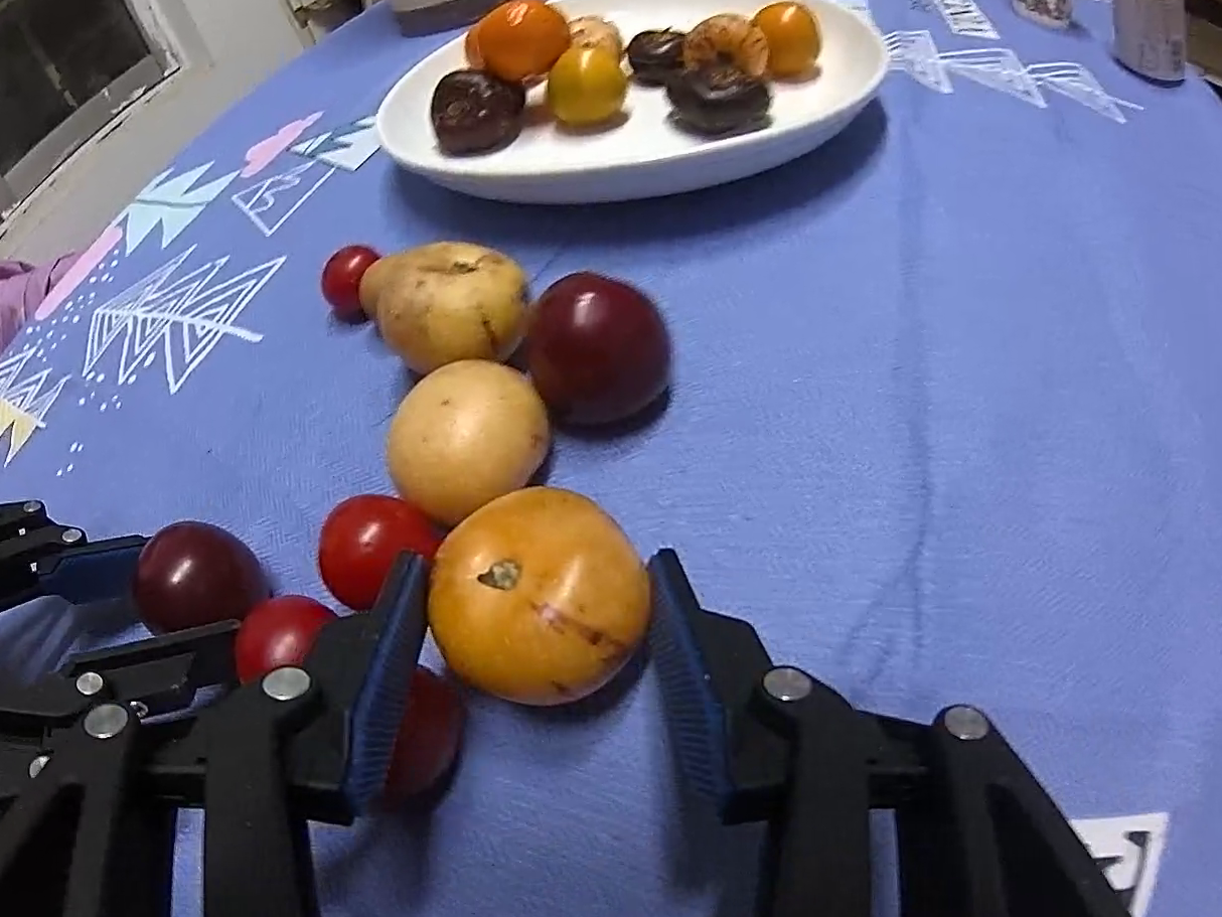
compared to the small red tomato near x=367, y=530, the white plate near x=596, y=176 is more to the right in this shot.
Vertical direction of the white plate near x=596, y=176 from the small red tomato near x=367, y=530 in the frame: up
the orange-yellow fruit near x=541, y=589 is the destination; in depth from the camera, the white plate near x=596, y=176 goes closer
